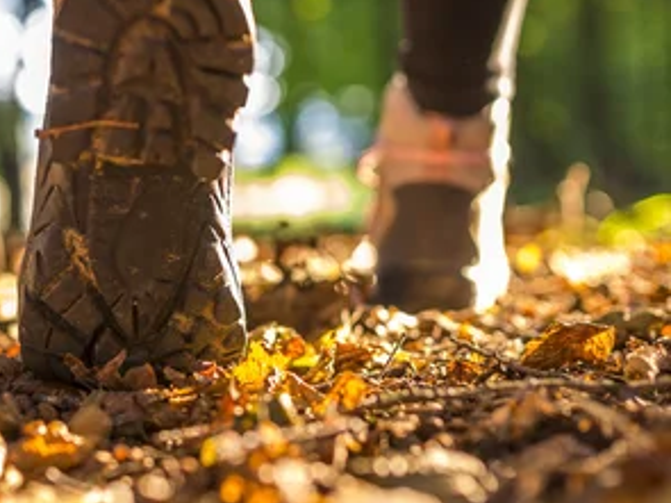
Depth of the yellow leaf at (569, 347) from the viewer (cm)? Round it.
Along the camera's viewing axis, the yellow leaf at (569, 347) is 106 cm out.
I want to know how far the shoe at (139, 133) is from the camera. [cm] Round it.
The distance between the lens and the shoe at (139, 133) is 96 cm.
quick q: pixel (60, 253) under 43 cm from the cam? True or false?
false
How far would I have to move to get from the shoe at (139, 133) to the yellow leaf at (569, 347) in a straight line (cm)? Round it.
Measured point to point, the shoe at (139, 133) and the yellow leaf at (569, 347) are 26 cm apart.
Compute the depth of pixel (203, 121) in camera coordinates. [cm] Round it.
In this image, the depth of pixel (203, 121) is roughly 96 cm.
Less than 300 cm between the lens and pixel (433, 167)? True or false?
true
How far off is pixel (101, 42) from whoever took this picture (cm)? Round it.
From where the picture was taken, pixel (101, 42) is about 95 cm away.
